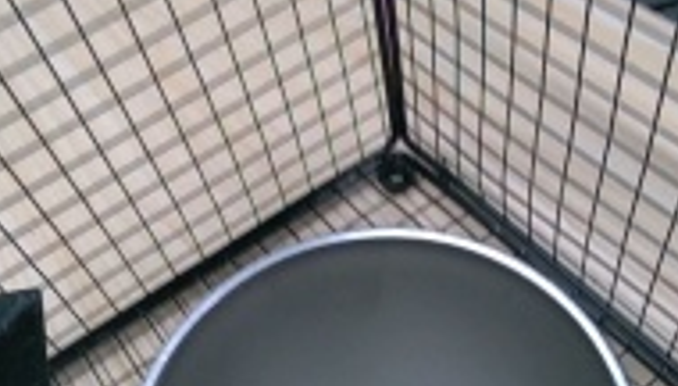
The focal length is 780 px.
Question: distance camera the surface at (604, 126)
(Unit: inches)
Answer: Around 12.7 inches.

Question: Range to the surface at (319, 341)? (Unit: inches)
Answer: Around 6.7 inches.

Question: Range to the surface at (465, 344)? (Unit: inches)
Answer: Around 6.7 inches.

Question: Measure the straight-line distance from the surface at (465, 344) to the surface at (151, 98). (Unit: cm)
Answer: Around 25.3 centimeters.

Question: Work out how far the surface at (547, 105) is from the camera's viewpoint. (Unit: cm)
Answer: Around 33.5 centimeters.

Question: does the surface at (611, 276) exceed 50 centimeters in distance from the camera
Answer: No.

